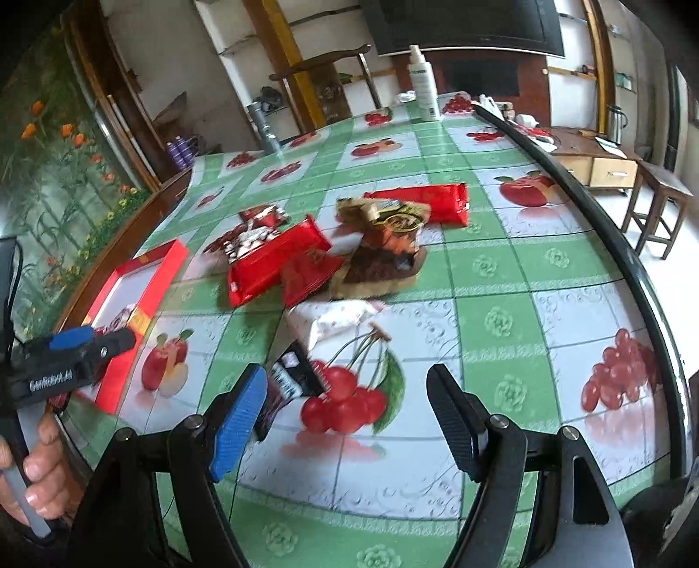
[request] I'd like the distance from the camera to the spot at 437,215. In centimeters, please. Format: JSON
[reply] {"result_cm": 23.0}
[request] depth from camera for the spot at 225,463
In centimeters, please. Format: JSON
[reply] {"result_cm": 6.4}
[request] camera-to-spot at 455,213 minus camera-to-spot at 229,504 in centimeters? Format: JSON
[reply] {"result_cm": 9.5}
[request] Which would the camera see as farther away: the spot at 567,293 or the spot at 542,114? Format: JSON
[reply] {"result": "spot at 542,114"}
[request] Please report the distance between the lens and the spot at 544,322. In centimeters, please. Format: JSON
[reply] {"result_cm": 14.2}
